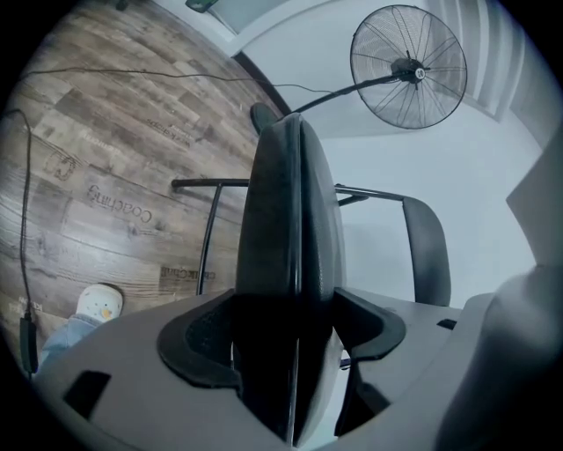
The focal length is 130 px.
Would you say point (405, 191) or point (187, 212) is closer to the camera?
point (187, 212)

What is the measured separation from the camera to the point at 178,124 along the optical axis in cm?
35.6

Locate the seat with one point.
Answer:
[286, 203]

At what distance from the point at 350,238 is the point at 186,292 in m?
0.786

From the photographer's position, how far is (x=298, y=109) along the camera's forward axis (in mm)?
750

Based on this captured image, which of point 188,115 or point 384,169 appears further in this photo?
point 384,169

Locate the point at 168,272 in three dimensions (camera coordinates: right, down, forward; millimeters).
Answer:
(-352, 143, 316)

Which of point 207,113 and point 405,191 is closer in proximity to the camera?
point 207,113

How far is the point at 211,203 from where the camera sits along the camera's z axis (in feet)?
1.568

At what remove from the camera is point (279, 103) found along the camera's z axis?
39.73 inches

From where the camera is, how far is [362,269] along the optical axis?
24.20 inches

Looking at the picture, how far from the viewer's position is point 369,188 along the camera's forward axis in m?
0.708

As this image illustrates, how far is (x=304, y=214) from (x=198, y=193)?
0.486 meters

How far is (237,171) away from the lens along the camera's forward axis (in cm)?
60.3

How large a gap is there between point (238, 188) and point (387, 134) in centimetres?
108.1

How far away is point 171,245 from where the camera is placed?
13.33 inches

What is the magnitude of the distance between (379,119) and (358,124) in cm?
18.3

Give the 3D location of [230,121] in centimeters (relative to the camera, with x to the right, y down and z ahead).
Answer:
(-29.4, -56.3, 57.9)
